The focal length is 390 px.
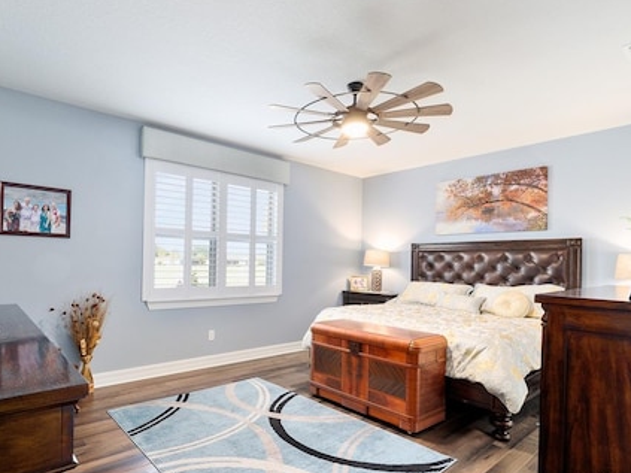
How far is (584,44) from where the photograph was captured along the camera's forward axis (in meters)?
2.58

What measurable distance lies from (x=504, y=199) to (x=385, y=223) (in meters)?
1.58

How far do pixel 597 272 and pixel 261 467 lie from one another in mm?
3770

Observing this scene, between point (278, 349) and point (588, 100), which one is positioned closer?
point (588, 100)

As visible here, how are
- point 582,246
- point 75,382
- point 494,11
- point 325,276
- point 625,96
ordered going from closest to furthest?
1. point 75,382
2. point 494,11
3. point 625,96
4. point 582,246
5. point 325,276

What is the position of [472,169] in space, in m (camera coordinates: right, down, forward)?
(1.87, -0.79, 4.95)

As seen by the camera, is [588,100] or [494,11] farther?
[588,100]

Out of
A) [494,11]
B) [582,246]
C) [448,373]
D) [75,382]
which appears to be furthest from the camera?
[582,246]

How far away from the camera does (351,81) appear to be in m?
2.99

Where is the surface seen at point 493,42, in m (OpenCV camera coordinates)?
(1.06, -1.16, 2.54)

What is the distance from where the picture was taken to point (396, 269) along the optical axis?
18.3ft

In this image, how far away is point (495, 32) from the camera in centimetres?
243

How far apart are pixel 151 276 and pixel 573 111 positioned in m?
4.14

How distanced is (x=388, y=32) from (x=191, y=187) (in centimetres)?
253

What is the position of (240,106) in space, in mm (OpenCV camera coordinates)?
(-670, -1117, 3415)

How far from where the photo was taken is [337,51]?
2587 mm

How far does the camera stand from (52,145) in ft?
10.6

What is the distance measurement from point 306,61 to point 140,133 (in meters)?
1.97

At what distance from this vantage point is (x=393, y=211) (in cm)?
566

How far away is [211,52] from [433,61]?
4.85ft

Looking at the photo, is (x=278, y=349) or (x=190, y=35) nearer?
(x=190, y=35)

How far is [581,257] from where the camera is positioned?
4101 millimetres

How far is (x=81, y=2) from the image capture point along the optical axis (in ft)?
6.71
